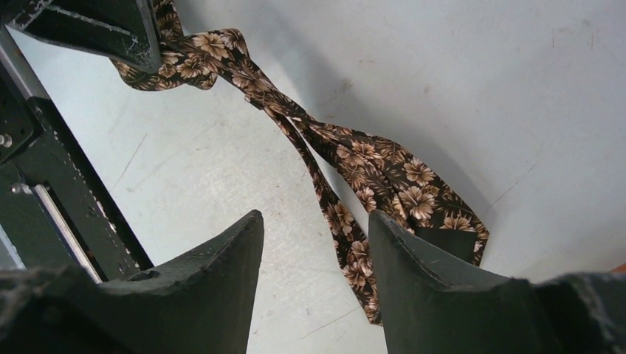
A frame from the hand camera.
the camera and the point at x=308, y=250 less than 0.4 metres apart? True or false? true
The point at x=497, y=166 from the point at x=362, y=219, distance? roughly 0.125 metres
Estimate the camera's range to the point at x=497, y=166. roughly 0.271 metres
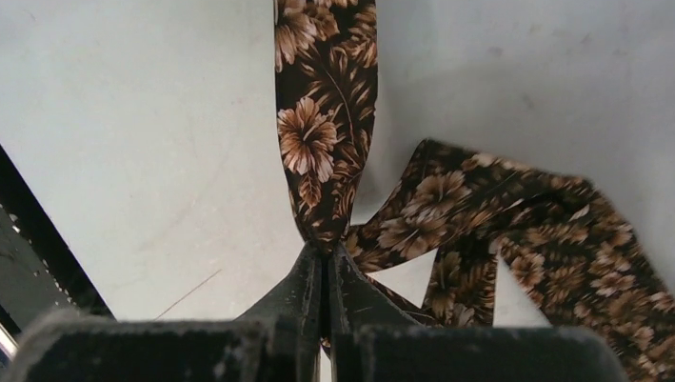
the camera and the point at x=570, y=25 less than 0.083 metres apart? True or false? false
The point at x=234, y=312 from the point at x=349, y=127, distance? roughly 0.157 metres
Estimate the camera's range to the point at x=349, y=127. roughly 0.140 metres
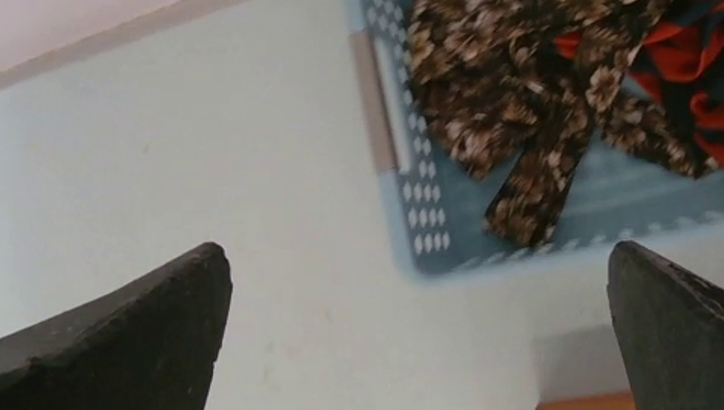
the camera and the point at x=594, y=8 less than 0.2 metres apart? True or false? false
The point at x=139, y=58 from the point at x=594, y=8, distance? roughly 0.348 metres
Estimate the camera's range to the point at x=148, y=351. roughly 0.110 metres
